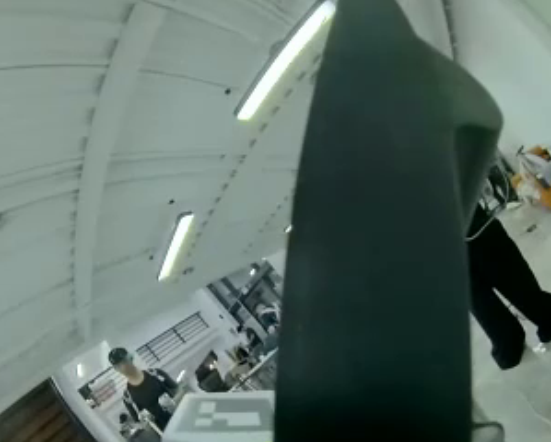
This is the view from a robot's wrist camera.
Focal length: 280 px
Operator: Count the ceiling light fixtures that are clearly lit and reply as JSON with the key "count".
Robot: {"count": 2}
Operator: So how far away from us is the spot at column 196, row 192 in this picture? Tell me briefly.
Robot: The depth of the spot at column 196, row 192 is 11.9 ft.
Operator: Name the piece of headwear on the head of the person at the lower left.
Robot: a dark cap
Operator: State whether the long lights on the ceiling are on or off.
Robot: The long lights on the ceiling are on.
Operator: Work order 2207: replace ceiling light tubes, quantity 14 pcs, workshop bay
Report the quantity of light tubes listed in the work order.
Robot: The work order lists 14 pcs of light tubes.
